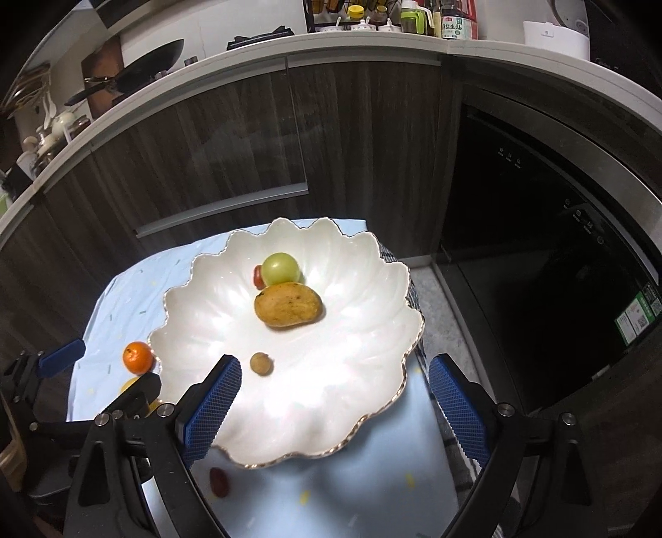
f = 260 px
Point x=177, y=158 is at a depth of 50.8 cm.
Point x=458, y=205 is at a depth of 63.2 cm.
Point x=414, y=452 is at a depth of 19.0 cm.
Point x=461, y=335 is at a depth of 78.5 cm.
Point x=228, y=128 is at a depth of 48.4 cm.
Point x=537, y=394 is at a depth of 38.3 cm.
